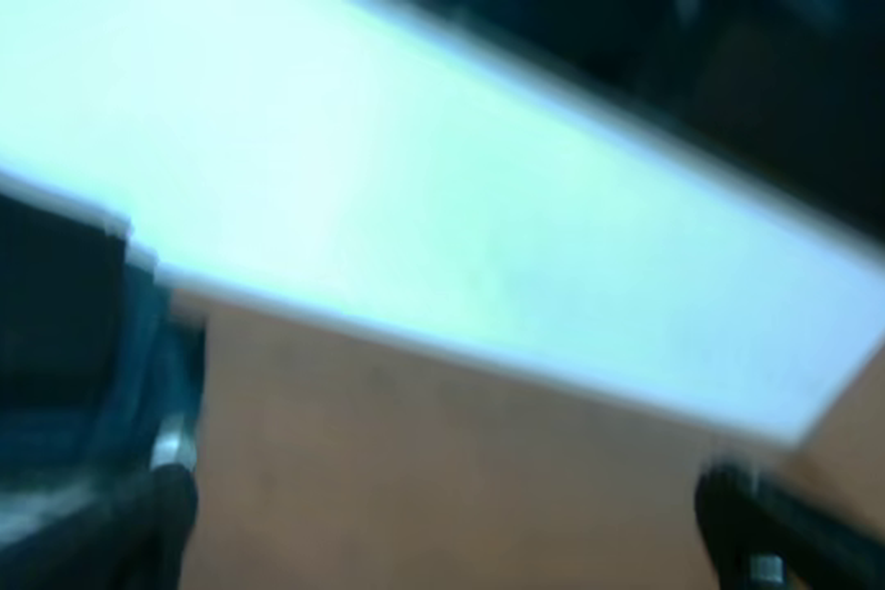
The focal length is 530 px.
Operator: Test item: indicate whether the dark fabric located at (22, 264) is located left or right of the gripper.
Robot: Left
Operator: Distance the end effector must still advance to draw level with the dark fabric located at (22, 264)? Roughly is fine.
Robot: Around 246 mm
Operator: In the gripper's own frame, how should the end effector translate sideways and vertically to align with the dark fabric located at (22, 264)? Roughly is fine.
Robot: Left by 279 mm, down by 61 mm
